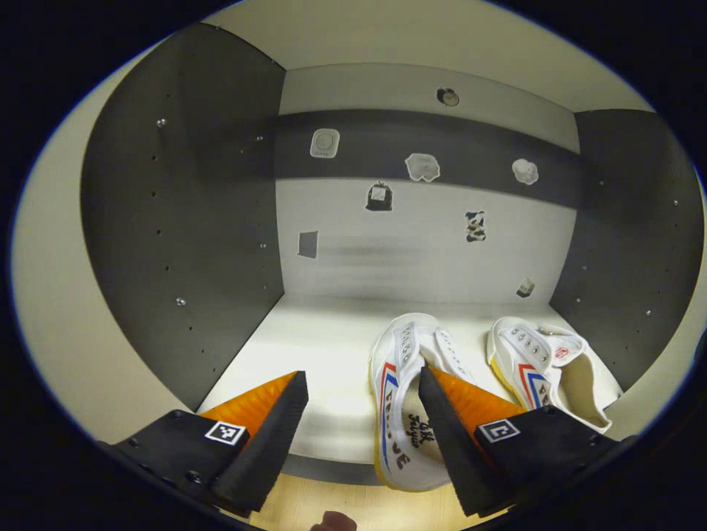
The range from the camera to point (548,233) is 0.288 m.
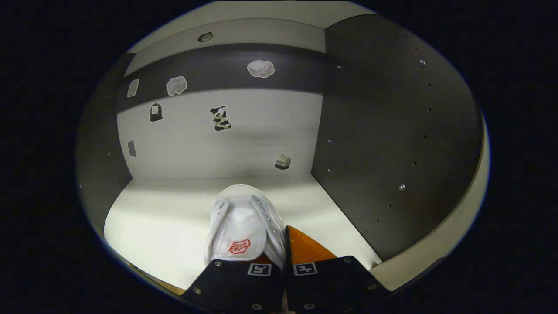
The range from the camera to point (272,80) is 0.225 m.
